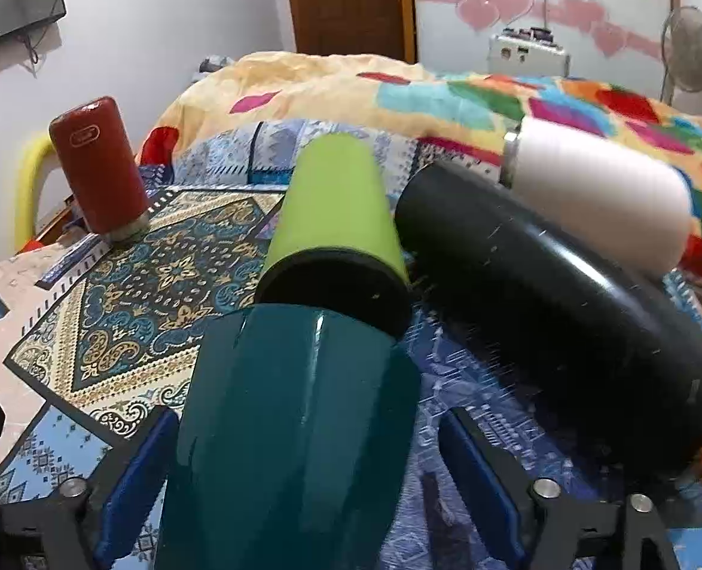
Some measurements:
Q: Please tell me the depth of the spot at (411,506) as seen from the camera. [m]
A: Around 0.117 m.
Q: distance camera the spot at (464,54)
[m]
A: 1.647 m or so.
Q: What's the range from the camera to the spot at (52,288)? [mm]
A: Around 236 mm.
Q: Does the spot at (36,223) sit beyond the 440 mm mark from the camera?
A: Yes
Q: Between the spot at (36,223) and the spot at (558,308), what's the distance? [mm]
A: Around 1413 mm, point to point.
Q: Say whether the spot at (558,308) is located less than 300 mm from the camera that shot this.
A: Yes
